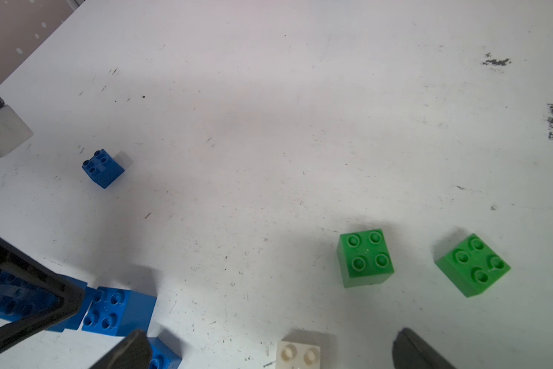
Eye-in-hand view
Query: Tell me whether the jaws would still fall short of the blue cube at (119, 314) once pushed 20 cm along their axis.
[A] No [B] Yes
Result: A
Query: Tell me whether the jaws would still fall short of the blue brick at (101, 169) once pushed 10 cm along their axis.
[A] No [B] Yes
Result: B
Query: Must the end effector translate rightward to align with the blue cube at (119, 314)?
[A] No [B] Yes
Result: A
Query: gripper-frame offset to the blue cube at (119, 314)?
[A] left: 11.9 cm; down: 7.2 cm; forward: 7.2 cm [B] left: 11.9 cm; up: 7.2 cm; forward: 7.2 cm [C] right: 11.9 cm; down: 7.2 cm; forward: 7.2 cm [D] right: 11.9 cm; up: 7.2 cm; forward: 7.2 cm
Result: A
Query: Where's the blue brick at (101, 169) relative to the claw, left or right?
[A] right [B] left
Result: B
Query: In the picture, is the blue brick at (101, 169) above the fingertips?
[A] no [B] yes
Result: B
